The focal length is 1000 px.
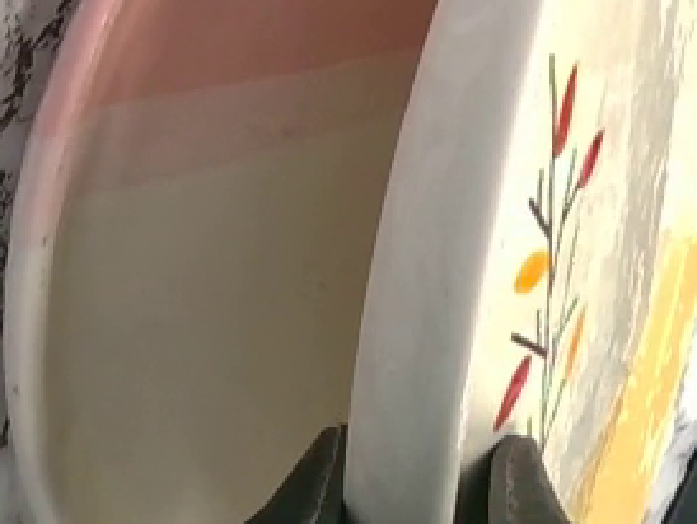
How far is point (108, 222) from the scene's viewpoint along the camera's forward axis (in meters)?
0.14

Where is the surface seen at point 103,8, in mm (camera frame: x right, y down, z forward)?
(-31, -32, 133)

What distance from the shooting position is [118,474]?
15.9 cm

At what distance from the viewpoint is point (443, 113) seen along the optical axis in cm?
10.2

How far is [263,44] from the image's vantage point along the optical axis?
15.7 centimetres

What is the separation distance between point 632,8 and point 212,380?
3.81 inches

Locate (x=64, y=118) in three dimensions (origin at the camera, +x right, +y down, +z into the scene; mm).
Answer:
(-36, -18, 134)

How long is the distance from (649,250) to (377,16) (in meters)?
0.09

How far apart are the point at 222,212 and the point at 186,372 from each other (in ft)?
0.09

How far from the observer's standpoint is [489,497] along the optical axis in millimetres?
118

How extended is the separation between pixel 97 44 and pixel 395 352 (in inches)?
2.37

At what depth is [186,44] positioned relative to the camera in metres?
0.15

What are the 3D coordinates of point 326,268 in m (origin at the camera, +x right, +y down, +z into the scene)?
(-0.003, 0.001, 0.181)

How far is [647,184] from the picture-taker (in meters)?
0.21

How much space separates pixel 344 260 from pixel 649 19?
0.236ft

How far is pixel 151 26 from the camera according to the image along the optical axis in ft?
0.46

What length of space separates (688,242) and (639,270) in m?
0.03

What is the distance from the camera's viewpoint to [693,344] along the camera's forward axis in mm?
350
